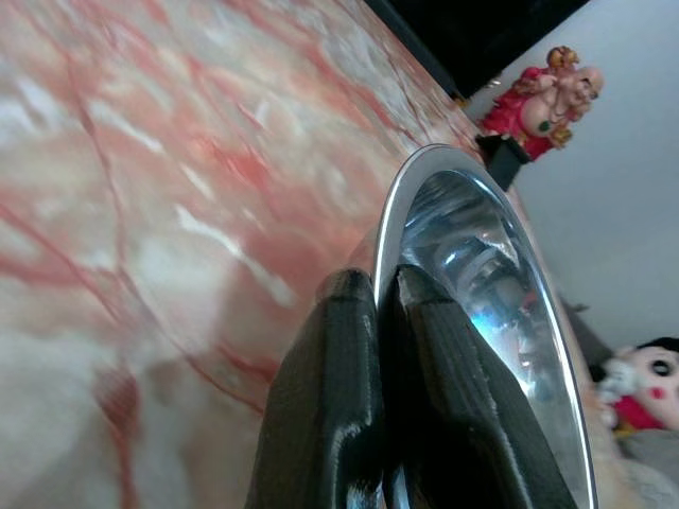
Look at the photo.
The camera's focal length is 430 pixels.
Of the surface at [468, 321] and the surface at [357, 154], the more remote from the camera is the surface at [357, 154].
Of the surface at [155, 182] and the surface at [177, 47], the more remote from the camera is the surface at [177, 47].
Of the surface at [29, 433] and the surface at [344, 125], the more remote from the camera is the surface at [344, 125].
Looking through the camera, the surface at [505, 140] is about 0.747 m away.
